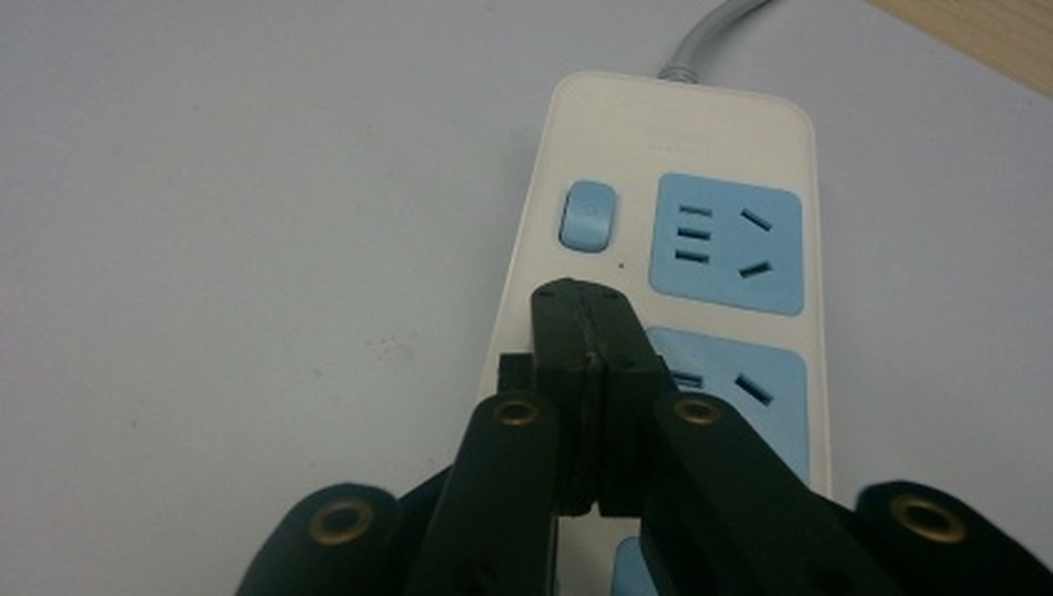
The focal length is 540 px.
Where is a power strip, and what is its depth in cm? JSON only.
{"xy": [671, 212], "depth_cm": 12.6}
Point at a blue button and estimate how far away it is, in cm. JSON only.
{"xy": [589, 197], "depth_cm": 12.7}
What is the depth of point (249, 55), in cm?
19.5
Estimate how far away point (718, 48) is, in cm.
19.4
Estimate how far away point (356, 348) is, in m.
0.143
